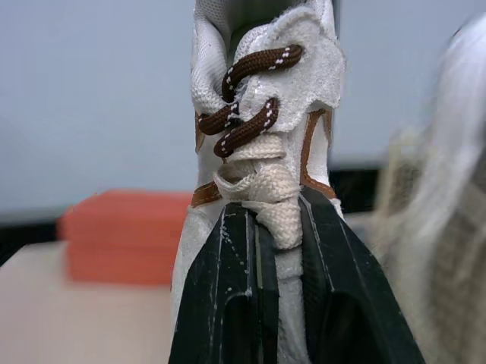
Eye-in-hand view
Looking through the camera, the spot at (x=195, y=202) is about 10.3 centimetres away.
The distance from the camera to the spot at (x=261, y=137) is 8.1 centimetres.
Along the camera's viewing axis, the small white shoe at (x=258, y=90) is 7.9 centimetres out.
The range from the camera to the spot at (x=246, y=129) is 7.8 centimetres.
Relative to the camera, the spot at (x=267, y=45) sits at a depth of 8.2 centimetres.
